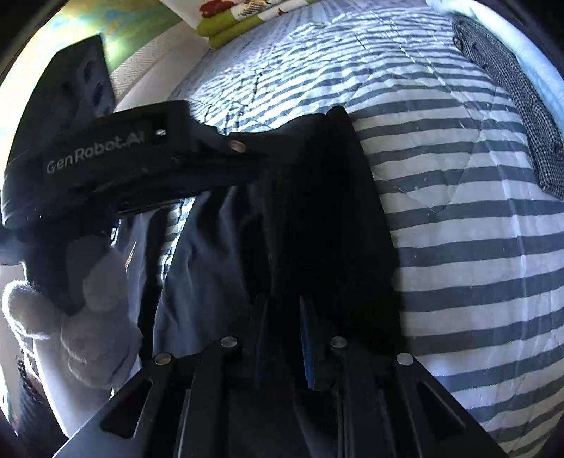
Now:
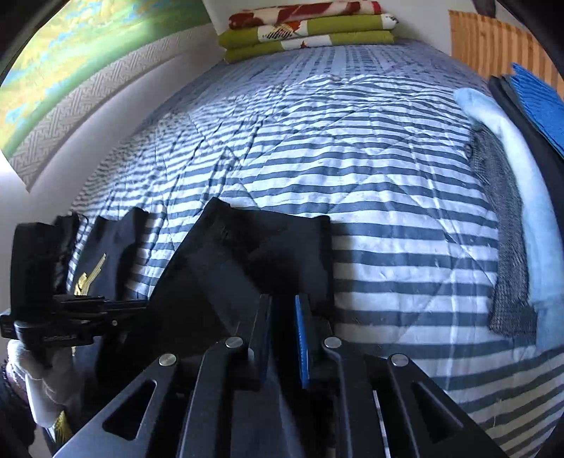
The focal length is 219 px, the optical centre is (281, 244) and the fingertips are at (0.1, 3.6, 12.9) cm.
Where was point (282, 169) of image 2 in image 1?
[289, 95]
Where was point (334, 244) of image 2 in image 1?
[353, 128]
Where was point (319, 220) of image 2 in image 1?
[335, 111]
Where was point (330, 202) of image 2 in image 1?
[340, 102]
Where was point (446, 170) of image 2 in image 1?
[442, 59]
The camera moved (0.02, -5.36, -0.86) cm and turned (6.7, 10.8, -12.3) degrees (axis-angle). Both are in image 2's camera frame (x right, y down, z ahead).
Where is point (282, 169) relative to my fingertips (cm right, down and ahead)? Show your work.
Same point in image 1: (289, 95)
Lens distortion: too large to triangulate
Depth ≈ 21.2 cm
Right of the camera ≈ 0.1 cm
Down from the camera ≈ -7.6 cm
Offset = (right, down, depth) - fingertips = (0.1, -7.6, 21.2) - (0.1, 3.6, 12.9) = (0.0, -11.2, 8.3) cm
If I closed now, would that point be between the fingertips? no
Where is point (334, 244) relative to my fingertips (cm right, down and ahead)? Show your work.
Same point in image 1: (353, 128)
Lens distortion: too large to triangulate
Depth ≈ 15.2 cm
Right of the camera = (x - centre x) * depth / focal length = (334 - 281) * 15.2 / 219 = 3.7 cm
Down from the camera = (y - centre y) * depth / focal length = (244 - 244) * 15.2 / 219 = 0.0 cm
Offset = (right, down, depth) - fingertips = (3.7, 0.0, 15.2) - (0.1, 3.6, 12.9) = (3.6, -3.6, 2.3) cm
If I closed now, would that point be between the fingertips? no
